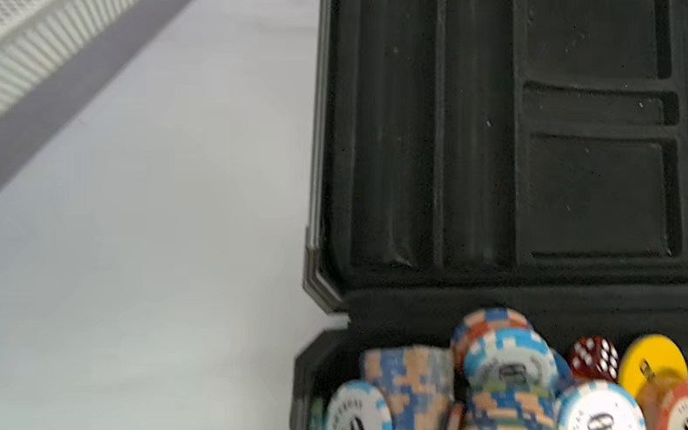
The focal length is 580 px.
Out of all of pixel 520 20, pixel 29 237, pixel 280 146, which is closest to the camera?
pixel 520 20

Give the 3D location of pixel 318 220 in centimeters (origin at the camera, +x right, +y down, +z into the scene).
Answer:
(-0.9, 0.1, 29.8)

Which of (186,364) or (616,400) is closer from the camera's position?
(616,400)

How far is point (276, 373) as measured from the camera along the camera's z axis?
324 millimetres

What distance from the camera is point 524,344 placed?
0.859ft

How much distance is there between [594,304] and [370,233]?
0.403ft

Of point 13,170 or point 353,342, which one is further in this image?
point 13,170

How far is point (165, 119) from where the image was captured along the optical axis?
0.41 m

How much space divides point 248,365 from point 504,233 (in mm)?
142

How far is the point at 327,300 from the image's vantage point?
0.960 feet

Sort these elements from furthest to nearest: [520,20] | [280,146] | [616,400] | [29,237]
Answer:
[280,146], [29,237], [520,20], [616,400]

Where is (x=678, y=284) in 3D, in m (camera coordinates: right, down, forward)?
(0.183, 0.039, 0.295)

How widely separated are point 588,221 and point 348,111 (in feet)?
0.50

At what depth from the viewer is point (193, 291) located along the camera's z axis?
35.0 centimetres

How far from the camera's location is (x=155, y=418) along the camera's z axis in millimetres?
316

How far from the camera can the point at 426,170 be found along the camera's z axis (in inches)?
13.01

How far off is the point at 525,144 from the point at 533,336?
107 millimetres

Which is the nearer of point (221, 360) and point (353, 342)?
point (353, 342)

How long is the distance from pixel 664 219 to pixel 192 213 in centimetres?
27.9

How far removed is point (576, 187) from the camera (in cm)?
32.9

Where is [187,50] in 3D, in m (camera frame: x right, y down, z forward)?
(-0.102, -0.110, 0.451)

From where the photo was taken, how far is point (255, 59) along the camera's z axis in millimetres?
446

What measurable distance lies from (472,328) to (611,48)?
191mm
